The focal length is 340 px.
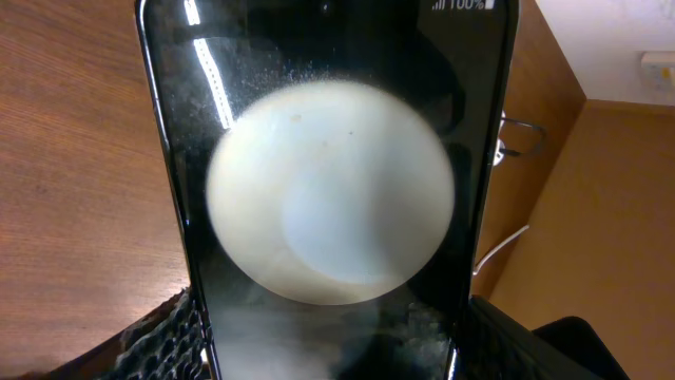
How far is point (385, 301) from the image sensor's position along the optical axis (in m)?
0.092

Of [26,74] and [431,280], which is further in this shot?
[26,74]

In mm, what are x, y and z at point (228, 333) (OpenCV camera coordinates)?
(-31, 39, 95)

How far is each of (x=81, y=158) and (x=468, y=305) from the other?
0.348 m

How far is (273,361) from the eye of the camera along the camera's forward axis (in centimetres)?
10.0

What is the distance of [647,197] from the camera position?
2.515ft

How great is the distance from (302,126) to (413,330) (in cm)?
6.5

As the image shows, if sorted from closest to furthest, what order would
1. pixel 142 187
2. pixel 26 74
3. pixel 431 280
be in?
pixel 431 280, pixel 26 74, pixel 142 187

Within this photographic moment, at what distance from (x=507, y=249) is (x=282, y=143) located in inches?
38.29

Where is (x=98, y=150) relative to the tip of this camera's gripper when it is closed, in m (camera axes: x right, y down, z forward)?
(-0.219, -0.071, 0.216)

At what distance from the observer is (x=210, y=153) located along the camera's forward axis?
7.7 centimetres

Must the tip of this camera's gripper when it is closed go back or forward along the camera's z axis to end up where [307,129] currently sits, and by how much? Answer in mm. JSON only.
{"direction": "back", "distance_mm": 19}

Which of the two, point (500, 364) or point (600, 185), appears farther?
point (600, 185)

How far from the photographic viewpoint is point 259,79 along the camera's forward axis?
0.236 feet

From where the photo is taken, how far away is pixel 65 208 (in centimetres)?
31.1

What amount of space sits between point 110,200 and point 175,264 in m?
0.102

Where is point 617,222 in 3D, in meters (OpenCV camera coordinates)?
(0.653, 0.073, 0.793)

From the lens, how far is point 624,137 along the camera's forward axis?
2.728 feet

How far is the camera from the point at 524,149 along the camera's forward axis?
31.08 inches

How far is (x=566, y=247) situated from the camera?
85.0 cm

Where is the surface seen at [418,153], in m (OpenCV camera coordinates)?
(0.018, -0.009, 0.079)

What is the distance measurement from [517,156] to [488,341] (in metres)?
0.804

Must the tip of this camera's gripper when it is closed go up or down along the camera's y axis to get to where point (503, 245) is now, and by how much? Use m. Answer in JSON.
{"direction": "down", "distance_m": 0.107}

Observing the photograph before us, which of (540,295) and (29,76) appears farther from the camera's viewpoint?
(540,295)

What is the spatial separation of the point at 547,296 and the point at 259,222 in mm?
970

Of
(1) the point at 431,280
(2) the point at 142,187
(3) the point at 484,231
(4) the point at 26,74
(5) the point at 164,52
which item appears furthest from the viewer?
(3) the point at 484,231

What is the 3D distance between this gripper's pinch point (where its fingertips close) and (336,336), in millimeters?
7
